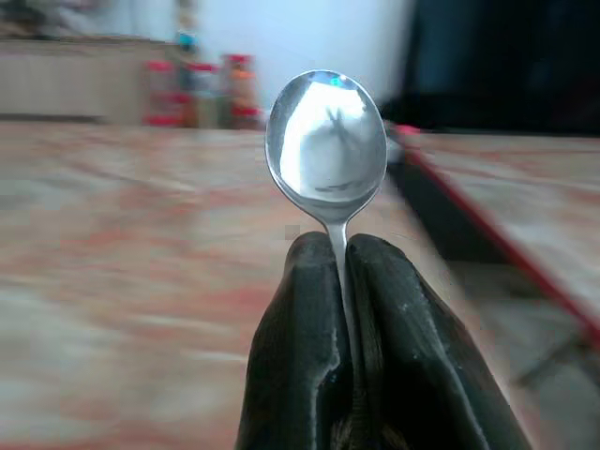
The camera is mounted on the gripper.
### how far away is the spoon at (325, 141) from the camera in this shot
Approx. 124 millimetres.

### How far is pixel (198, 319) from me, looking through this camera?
Approx. 259 millimetres.

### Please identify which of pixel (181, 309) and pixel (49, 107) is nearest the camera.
Pixel (181, 309).

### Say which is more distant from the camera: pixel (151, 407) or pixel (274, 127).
Pixel (151, 407).

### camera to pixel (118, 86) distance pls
Approx. 1047 millimetres.

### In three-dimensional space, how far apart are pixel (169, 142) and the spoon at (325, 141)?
Approx. 769 millimetres.

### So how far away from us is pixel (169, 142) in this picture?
Approx. 820 millimetres.

